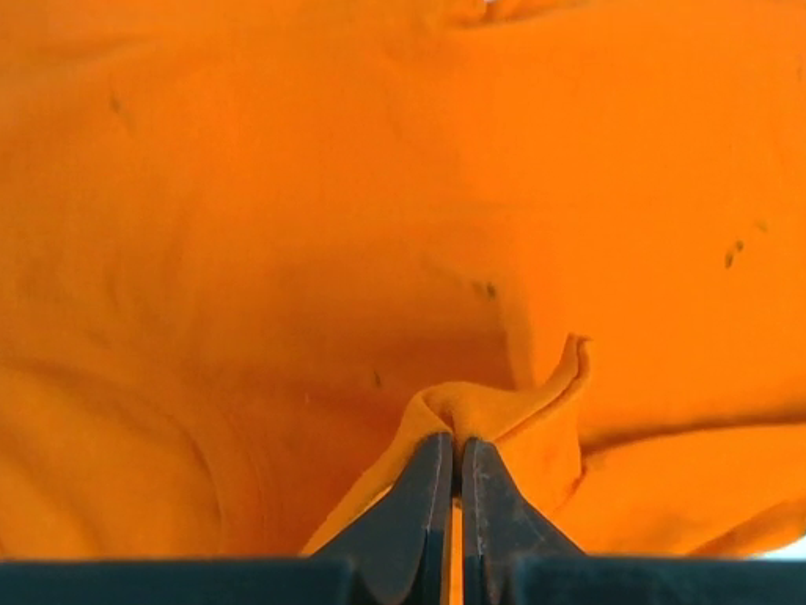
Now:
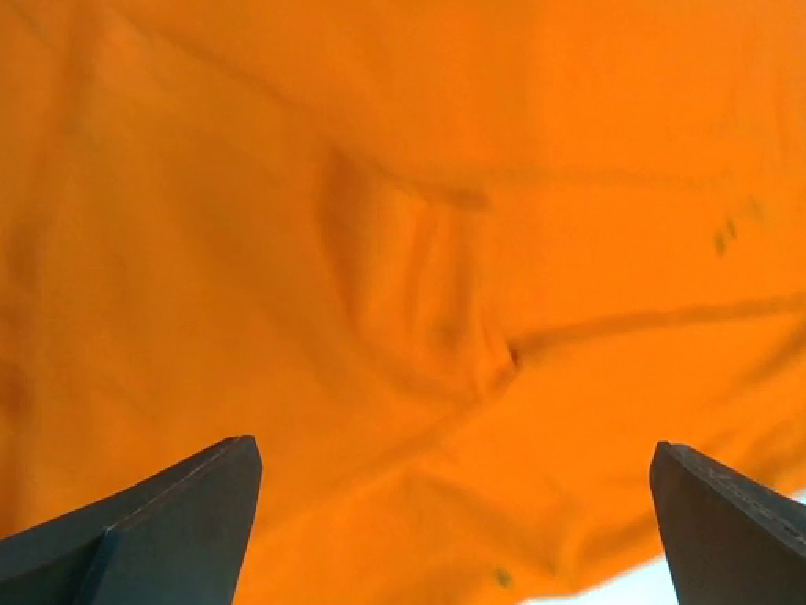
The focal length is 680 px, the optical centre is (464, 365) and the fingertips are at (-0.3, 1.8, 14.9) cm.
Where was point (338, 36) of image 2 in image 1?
[361, 102]
